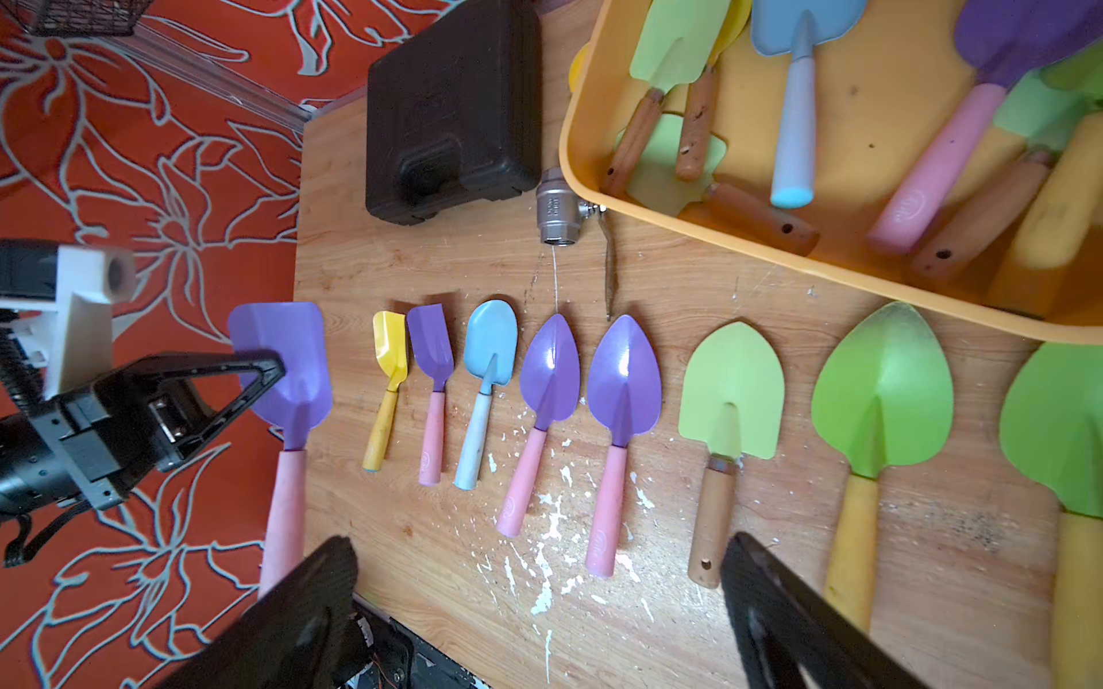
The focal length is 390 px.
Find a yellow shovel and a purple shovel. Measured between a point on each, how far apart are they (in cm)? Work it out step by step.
Yellow shovel: at (388, 324), depth ≈ 51.7 cm
Purple shovel: at (549, 371), depth ≈ 39.7 cm
Difference in the image plane ≈ 21.8 cm
Depth difference = 51.7 - 39.7 = 12.0 cm
Straight-line distance = √(difference in the image plane² + depth difference²) = √(21.8² + 12.0²) = 24.9 cm
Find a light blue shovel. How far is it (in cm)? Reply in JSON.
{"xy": [492, 326], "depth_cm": 44.1}
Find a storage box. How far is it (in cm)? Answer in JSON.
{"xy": [894, 77], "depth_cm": 26.6}
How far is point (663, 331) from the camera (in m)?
0.35
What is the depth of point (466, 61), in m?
0.40
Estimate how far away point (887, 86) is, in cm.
26.8
